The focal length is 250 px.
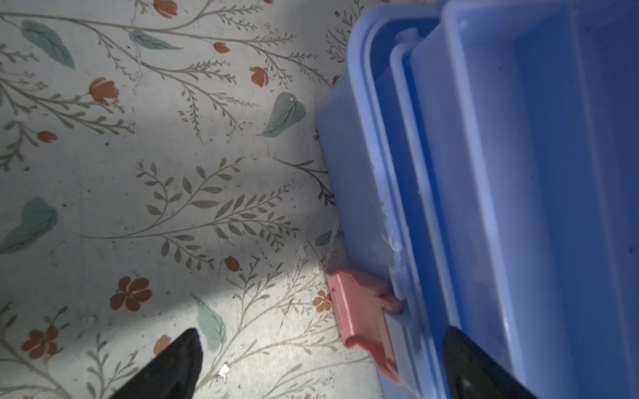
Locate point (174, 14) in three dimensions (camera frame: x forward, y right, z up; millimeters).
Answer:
(136, -79, 94)

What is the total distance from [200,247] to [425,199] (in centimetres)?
11.6

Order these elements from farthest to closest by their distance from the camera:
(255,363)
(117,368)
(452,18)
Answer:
(255,363)
(117,368)
(452,18)

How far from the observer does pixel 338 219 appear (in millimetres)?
169

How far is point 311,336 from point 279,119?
12.9cm

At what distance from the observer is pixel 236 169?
0.145 metres

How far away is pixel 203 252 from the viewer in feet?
0.450

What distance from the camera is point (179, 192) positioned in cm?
13.4

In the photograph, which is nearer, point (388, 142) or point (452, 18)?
point (452, 18)

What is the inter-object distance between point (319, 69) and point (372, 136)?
0.320 ft

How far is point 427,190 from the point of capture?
100 millimetres

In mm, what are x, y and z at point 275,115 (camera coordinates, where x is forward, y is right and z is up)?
(155, -27, 49)

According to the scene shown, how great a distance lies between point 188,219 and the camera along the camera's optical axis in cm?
13.5

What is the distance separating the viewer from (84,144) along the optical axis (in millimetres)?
120

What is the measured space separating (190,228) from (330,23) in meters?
0.154

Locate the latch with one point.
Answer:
[361,315]

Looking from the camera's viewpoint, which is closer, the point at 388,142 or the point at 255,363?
the point at 388,142

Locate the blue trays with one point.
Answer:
(541, 170)

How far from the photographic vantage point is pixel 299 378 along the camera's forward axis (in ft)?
0.509
